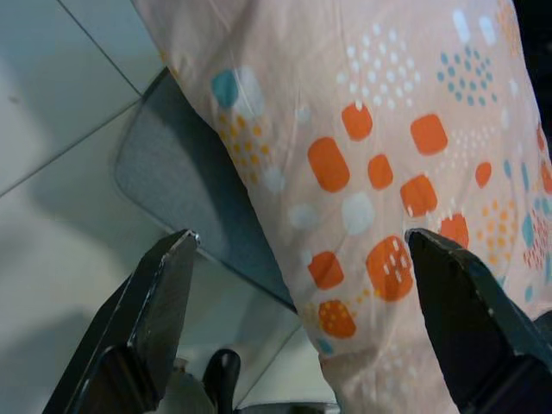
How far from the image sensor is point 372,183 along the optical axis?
20.9cm

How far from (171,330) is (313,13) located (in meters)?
0.183

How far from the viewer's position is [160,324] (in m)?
0.080

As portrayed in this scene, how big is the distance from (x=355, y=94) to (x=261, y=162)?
2.68 inches

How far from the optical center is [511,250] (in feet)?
0.845

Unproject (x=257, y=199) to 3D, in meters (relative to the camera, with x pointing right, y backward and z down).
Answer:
(-0.014, -0.232, -0.005)

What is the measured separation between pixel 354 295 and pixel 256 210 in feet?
0.276

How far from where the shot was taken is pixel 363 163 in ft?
0.679

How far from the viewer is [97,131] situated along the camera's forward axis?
58.7 centimetres

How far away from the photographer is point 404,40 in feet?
0.704

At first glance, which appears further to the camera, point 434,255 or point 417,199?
point 417,199

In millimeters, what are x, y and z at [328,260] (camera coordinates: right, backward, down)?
(31, -219, 33)

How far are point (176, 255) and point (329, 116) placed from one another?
0.138 meters

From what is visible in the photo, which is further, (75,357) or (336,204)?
(336,204)

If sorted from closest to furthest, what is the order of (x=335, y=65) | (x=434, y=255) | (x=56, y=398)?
(x=56, y=398) < (x=434, y=255) < (x=335, y=65)

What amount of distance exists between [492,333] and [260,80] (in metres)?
0.173

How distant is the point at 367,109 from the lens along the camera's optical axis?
0.669 feet

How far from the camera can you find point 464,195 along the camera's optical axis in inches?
9.09

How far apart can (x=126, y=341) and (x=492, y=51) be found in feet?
0.954

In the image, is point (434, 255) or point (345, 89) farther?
point (345, 89)

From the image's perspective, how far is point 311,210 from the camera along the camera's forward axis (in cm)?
21.4

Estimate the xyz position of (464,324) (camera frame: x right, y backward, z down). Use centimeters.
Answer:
(4.4, -8.2, 2.7)

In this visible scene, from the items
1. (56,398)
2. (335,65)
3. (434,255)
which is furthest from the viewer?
(335,65)
